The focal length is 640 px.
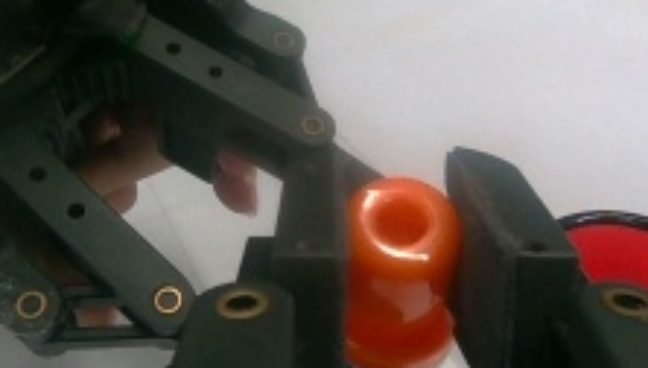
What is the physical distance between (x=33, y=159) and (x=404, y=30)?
30.9 cm

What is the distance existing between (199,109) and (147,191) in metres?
0.178

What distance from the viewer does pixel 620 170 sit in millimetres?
261

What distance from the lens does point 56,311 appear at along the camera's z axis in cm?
11.0

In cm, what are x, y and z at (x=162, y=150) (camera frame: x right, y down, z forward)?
(-4.2, -0.9, 16.4)

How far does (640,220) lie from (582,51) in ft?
0.505

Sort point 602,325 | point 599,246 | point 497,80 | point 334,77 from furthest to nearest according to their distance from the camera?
point 334,77 > point 497,80 > point 599,246 > point 602,325

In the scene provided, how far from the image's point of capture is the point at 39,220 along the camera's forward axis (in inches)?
4.39

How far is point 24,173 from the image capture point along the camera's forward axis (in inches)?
4.46

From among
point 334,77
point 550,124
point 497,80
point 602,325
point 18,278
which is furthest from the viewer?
point 334,77

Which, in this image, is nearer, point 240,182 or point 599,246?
point 240,182

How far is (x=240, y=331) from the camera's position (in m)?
0.062

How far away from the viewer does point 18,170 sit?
0.113 metres

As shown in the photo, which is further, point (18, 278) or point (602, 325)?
point (18, 278)

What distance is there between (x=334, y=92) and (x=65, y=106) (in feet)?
0.739

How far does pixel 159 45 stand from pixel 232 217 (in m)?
0.156

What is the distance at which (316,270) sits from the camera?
0.231 ft

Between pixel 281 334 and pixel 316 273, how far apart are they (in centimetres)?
1.1

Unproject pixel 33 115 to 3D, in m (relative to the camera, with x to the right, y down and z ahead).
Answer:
(-0.055, -0.013, 0.122)

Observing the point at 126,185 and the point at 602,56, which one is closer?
the point at 126,185

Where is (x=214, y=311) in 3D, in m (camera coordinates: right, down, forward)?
(-0.011, 0.013, 0.064)

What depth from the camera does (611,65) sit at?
327 millimetres

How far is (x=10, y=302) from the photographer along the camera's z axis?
0.356ft
